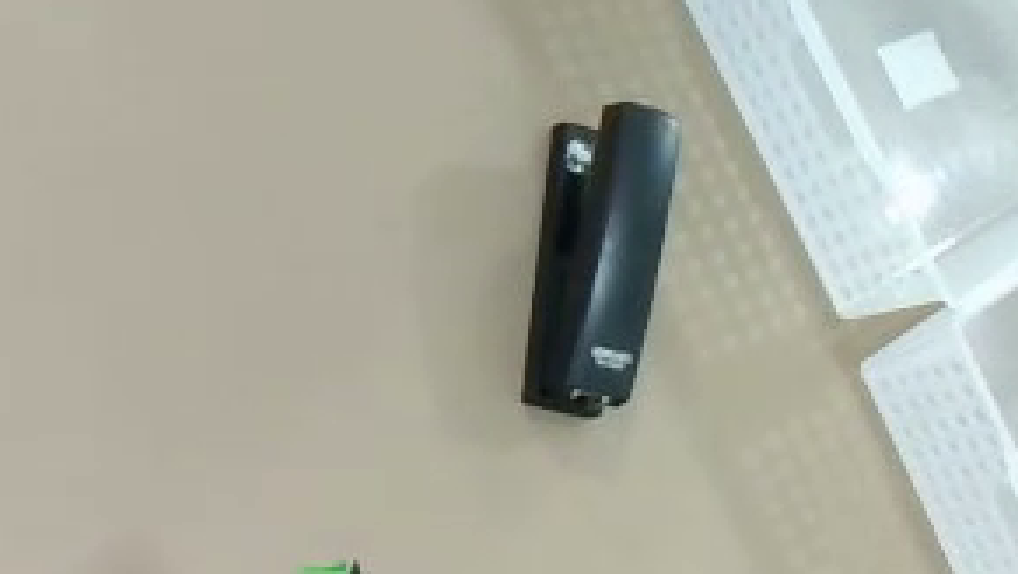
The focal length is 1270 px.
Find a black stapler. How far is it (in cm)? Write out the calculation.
Pixel: (610, 180)
Opposite edges: (575, 415), (620, 103)
Size in the image = √((620 - 575)² + (415 - 103)²) = 315 px
Physical size ≈ 11.8 cm
Distance = focal length × physical size / size in the image = 1270 × 11.8 / 315 = 47.6 cm
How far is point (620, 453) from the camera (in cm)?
49.4
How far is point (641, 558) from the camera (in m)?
0.484
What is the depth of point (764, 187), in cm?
57.5
